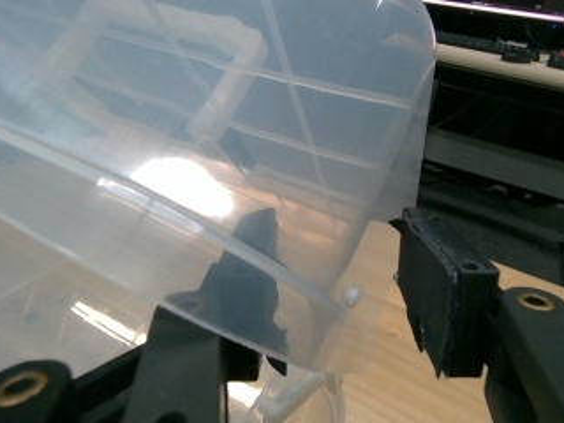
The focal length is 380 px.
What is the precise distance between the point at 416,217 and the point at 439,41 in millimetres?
1397

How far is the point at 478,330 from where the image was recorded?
71mm

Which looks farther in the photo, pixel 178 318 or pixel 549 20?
pixel 549 20

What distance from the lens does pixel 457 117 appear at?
174.4 centimetres

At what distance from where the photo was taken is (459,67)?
101.2 cm

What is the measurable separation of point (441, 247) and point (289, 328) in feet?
0.118

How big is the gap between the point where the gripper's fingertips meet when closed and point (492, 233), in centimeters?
177.2

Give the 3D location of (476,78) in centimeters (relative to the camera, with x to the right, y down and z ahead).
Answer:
(53.9, -36.8, 101.9)

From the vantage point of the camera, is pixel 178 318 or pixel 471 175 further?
pixel 471 175

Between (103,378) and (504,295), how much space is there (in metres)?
0.071

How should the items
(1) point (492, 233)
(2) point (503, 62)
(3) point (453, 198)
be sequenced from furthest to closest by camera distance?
(3) point (453, 198) > (1) point (492, 233) > (2) point (503, 62)

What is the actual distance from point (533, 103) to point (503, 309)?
1.171 metres

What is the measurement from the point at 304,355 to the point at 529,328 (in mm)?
40

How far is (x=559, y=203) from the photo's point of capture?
184.8 cm

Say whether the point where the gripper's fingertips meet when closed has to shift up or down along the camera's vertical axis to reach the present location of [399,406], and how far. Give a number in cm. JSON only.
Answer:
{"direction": "down", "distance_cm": 14.8}

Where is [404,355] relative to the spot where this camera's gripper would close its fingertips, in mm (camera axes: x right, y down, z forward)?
(95, 122, 229)

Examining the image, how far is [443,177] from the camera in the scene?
2.023 metres

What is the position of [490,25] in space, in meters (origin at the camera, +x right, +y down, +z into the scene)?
(0.771, -0.686, 1.353)

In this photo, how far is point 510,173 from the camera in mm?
1500

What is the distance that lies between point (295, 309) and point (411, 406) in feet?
0.939

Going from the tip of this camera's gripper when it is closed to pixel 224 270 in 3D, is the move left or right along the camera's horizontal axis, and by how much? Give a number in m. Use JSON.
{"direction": "left", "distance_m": 0.027}

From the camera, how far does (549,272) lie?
1436 mm

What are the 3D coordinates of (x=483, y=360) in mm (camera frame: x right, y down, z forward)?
(40, 29, 73)

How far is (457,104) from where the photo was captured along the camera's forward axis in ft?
5.615

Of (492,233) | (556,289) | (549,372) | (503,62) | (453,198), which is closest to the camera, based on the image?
(549,372)

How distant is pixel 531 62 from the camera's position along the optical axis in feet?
3.715

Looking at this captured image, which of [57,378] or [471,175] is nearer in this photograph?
[57,378]
